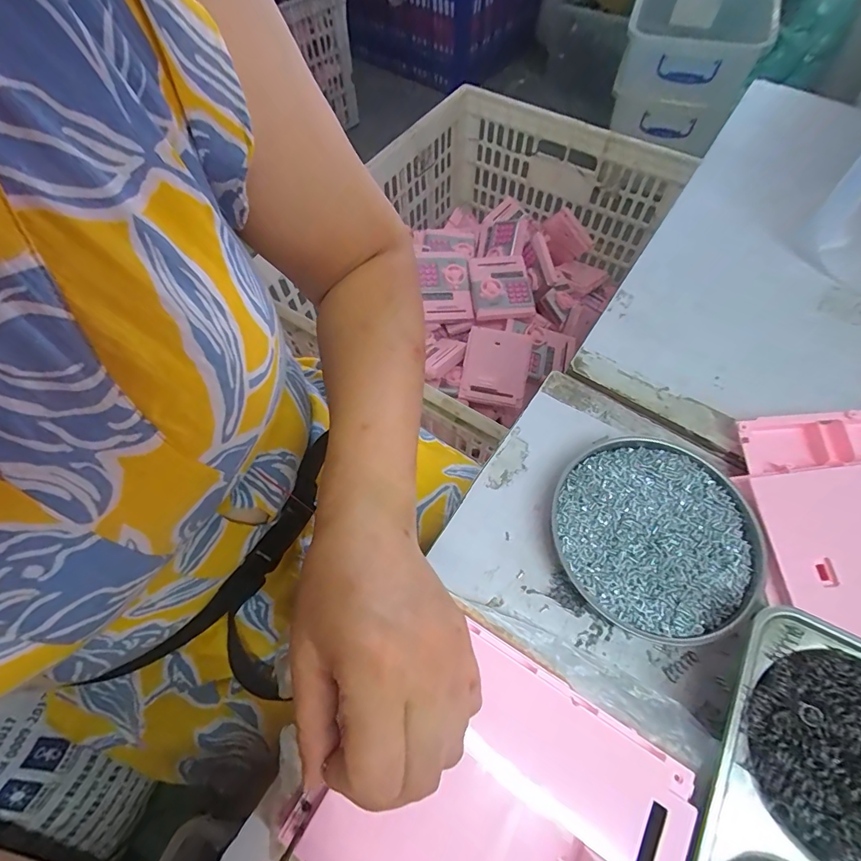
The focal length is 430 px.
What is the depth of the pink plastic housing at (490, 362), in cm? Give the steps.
Edges: (501, 330), (489, 406)
Physical size ≈ 15.6 cm
Size in the image = sqrt((501 - 489)^2 + (406 - 330)^2) = 77 px
Distance from the camera = focal length * physical size / size in the image = 430 * 15.6 / 77 = 87.1 cm
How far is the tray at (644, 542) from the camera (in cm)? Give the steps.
Edges: (552, 542), (763, 542)
Physical size ≈ 14.5 cm
Size in the image = 763 - 552 = 211 px
Distance from the camera = focal length * physical size / size in the image = 430 * 14.5 / 211 = 29.5 cm
